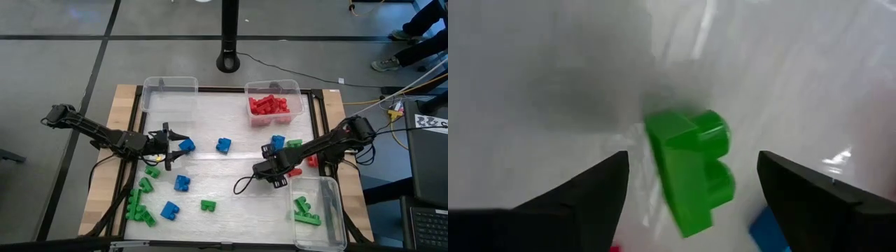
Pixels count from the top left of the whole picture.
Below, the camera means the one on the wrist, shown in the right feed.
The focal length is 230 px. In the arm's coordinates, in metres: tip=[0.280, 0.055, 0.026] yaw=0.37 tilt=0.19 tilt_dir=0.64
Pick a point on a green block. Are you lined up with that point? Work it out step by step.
Green block: at (691, 171)
Going straight down, the gripper lands at: (691, 162)
Error right in the image ≈ 0.000 m
Error up in the image ≈ -0.005 m
Image right, in the arm's axes = (cos(yaw), sin(yaw)) = (cos(0.37), sin(0.37)) = (0.932, 0.362)
Image up, in the arm's axes = (-sin(yaw), cos(yaw)) = (-0.362, 0.932)
Move = error right * image right + error up * image up = 0.000 * (0.932, 0.362) + (-0.005) * (-0.362, 0.932) = (0.002, -0.005) m
New position = tip + move = (0.280, 0.055) + (0.002, -0.005) = (0.282, 0.050) m
Distance to move = sqrt(0.002^2 + (-0.005)^2) = 0.005 m
Lined up (within 0.02 m)? 0.005 < 0.02, so yes
